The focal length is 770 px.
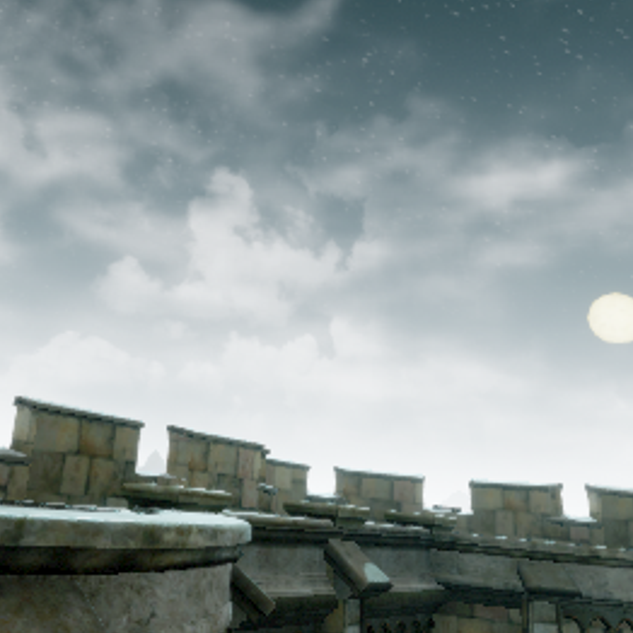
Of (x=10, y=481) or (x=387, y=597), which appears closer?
(x=10, y=481)

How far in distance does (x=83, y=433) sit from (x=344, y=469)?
12.1 metres

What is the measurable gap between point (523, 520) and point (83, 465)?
14.0 metres

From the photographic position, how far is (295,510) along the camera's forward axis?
12.0m

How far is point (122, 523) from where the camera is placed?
4.61m

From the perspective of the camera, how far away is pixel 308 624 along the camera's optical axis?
442 inches

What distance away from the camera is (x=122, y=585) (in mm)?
4817

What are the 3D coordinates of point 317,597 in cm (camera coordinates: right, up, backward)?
(-12, -378, -1109)

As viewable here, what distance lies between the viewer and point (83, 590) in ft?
14.8

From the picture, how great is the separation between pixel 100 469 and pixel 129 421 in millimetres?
979

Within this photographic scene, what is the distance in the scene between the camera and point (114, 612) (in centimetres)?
474

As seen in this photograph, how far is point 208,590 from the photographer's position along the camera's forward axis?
6077 mm

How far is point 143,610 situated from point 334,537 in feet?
23.2

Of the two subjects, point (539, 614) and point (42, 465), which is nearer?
point (42, 465)

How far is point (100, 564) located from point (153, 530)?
17.6 inches

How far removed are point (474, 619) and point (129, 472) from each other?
6402 millimetres

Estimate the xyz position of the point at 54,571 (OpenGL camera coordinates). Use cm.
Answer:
(-146, -140, -420)

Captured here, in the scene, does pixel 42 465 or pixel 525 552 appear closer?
pixel 42 465

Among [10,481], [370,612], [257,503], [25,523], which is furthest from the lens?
[257,503]

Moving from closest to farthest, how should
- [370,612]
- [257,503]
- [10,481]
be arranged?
[10,481]
[370,612]
[257,503]

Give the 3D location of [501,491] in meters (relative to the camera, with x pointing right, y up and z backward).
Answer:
(4.79, -4.78, -23.29)

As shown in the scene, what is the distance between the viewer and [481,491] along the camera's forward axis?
23.6 metres

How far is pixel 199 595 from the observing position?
5.82 meters
